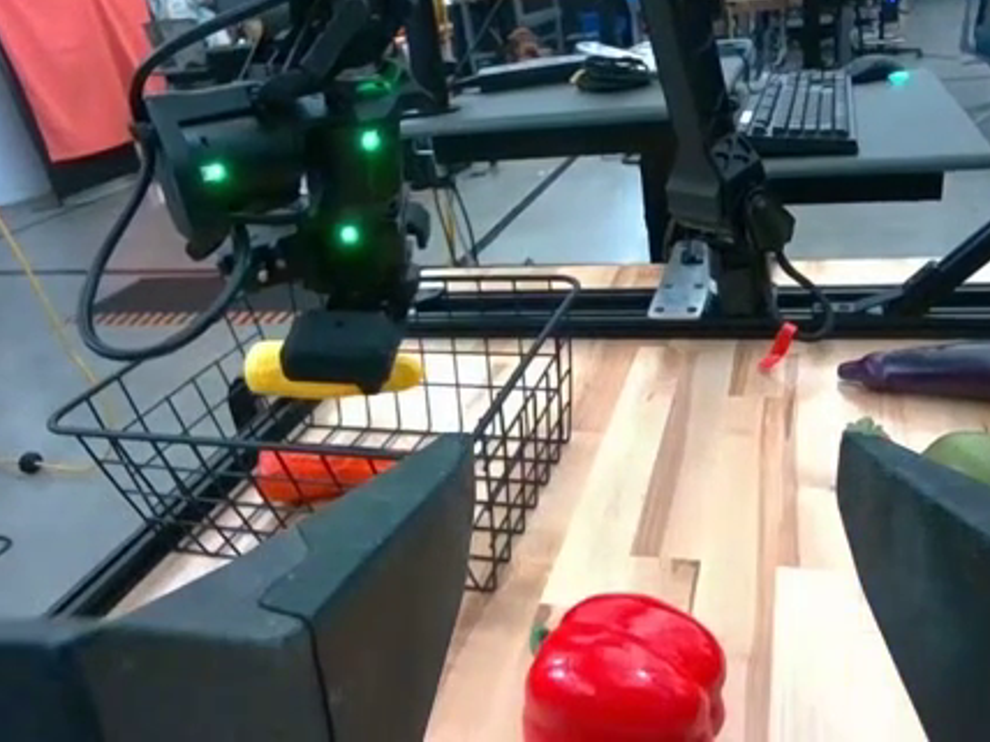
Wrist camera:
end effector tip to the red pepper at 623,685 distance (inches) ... 9.0
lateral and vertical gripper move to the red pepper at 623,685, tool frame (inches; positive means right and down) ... 0.1, 7.1
